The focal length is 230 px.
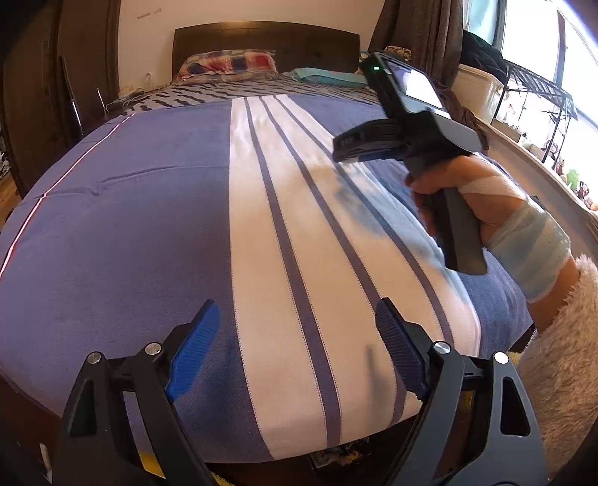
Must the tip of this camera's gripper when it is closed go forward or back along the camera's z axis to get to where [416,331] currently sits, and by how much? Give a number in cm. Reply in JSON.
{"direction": "back", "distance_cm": 4.9}

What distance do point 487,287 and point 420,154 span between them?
0.158 metres

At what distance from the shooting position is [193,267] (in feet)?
0.564

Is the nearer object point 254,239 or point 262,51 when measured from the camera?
point 254,239

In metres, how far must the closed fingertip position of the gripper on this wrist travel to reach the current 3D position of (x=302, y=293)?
0.034

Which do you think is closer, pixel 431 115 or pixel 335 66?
pixel 431 115

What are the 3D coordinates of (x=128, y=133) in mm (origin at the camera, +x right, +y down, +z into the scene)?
(-439, -277, 422)

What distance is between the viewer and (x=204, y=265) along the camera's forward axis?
17.4 centimetres

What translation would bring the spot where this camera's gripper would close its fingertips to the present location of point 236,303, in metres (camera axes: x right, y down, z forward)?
(-0.044, 0.010, 0.023)

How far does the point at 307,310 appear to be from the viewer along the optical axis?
0.155 meters

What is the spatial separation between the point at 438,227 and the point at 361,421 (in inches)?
6.42

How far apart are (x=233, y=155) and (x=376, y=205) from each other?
0.221m

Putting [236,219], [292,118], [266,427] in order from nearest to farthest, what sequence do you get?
[266,427], [236,219], [292,118]

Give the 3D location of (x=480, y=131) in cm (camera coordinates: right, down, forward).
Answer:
(98.4, -59.3, 84.8)

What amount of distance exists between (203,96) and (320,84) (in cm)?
75.4

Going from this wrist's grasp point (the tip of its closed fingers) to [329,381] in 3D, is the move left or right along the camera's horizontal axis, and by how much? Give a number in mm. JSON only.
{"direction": "right", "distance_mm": 19}

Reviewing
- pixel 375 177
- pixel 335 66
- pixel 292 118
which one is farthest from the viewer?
pixel 335 66

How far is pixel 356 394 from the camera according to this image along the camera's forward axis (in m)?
0.121

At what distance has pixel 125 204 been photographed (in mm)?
223

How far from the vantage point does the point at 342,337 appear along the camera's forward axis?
14.3cm

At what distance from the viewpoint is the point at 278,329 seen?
143mm

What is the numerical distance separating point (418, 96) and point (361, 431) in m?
0.271

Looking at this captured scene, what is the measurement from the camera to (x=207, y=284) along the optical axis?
6.40 inches

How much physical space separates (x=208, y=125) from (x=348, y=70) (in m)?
1.670

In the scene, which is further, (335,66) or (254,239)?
(335,66)

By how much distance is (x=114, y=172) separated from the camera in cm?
27.8

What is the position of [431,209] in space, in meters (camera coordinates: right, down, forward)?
(0.114, -0.027, 0.174)
